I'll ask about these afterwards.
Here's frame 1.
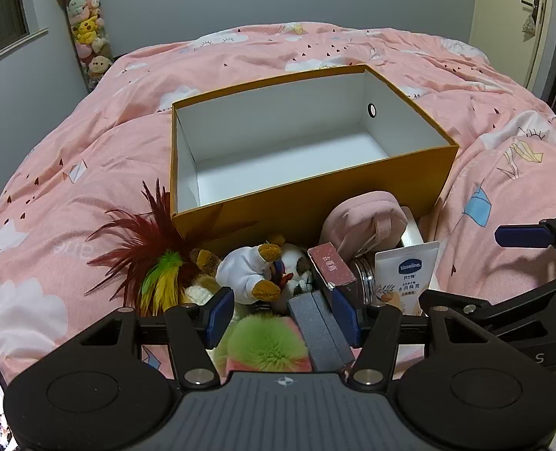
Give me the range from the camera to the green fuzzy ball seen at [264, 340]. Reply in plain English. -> About 0.211 m from the camera.
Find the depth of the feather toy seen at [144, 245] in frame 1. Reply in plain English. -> Roughly 0.268 m from the viewpoint.
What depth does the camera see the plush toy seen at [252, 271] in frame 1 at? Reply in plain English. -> Close to 0.228 m.
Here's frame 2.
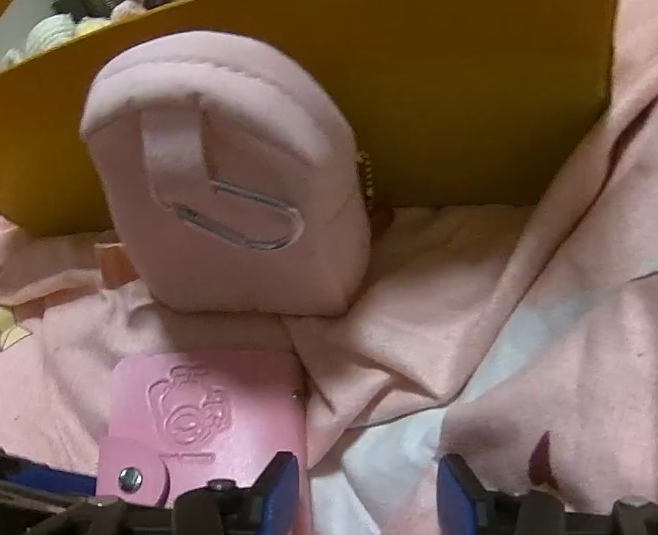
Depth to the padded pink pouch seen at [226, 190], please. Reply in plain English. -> Approximately 0.148 m.
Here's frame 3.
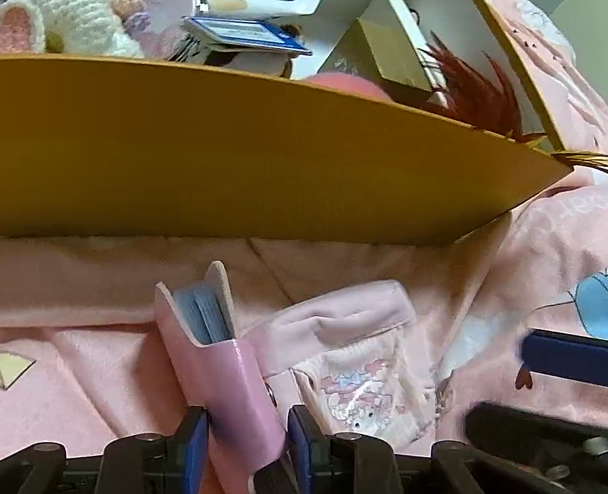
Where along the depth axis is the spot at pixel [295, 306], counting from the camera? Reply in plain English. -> I'd estimate 0.195 m.
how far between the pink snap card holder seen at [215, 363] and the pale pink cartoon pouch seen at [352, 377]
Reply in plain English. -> Roughly 0.082 m.
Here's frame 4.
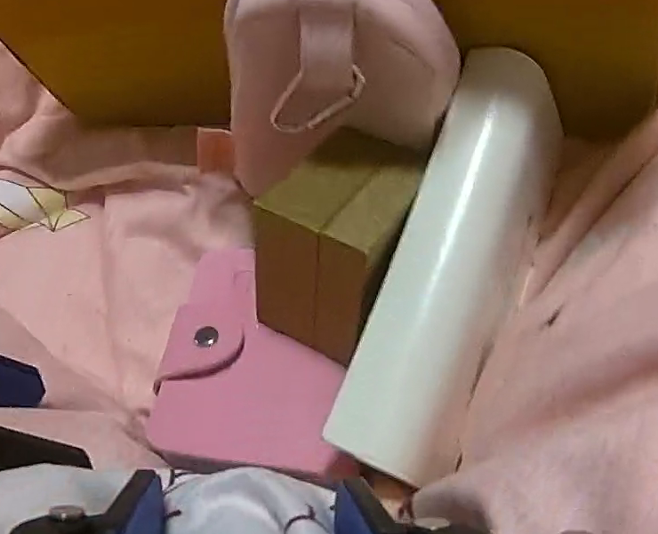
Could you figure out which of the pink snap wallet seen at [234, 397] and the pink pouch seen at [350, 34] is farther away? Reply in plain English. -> The pink snap wallet lies farther out.
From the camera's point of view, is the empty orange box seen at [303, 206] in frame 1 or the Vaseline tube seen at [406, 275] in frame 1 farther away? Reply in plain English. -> The empty orange box, by depth.
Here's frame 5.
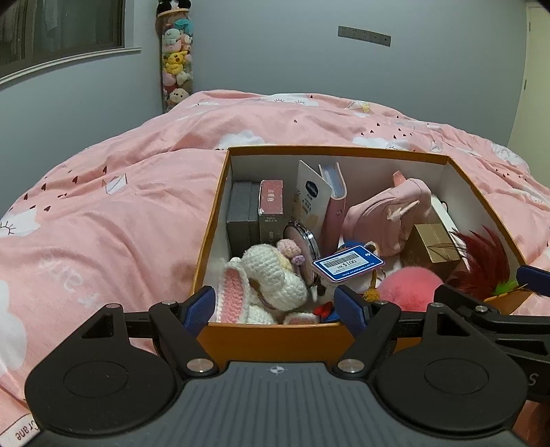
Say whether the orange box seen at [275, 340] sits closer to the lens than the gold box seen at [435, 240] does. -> yes
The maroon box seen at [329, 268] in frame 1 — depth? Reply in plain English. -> Looks like 0.240 m.
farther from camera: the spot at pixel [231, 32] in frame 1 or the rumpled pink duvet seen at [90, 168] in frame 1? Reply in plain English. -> My answer is the spot at pixel [231, 32] in frame 1.
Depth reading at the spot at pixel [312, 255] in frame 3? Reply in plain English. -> The spot at pixel [312, 255] in frame 3 sits about 0.270 m away.
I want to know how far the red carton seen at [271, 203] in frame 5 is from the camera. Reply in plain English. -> Around 0.261 m.
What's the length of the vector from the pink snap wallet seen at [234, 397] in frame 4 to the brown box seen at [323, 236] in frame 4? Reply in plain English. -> Looks like 0.069 m.
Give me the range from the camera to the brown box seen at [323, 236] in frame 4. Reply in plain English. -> 0.214 m, roughly.
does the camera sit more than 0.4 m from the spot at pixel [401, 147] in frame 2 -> no
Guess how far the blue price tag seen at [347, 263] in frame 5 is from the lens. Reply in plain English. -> I'd estimate 0.229 m.
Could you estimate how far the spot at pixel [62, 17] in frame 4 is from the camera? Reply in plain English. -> It's roughly 0.274 m from the lens.
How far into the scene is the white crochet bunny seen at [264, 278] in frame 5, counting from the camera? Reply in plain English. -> Depth: 0.210 m.
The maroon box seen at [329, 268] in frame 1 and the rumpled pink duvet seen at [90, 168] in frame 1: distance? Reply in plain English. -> It's about 0.405 m.
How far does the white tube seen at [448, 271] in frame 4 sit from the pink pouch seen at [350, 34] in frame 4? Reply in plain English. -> About 0.081 m apart.
